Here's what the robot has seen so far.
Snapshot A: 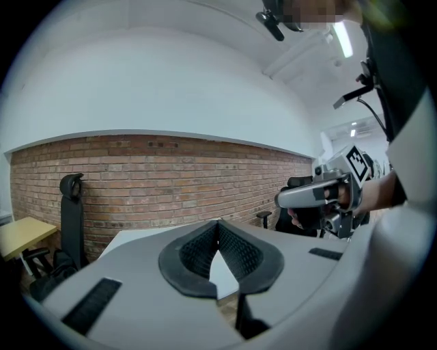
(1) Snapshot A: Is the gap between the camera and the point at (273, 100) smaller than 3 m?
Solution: yes
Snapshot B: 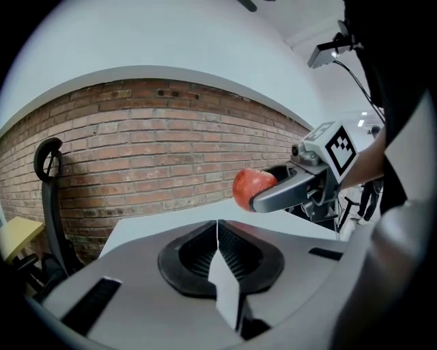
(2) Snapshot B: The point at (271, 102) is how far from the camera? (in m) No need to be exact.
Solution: 0.63 m
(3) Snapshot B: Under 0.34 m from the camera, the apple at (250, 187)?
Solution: yes
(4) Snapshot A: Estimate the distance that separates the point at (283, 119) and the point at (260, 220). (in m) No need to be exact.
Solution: 1.45 m
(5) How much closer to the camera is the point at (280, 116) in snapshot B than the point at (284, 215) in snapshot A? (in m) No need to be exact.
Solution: 0.23 m
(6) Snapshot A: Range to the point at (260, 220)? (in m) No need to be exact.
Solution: 1.14 m
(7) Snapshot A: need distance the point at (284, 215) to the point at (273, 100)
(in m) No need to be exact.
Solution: 1.57 m
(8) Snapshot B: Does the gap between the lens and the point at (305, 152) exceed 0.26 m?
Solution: no
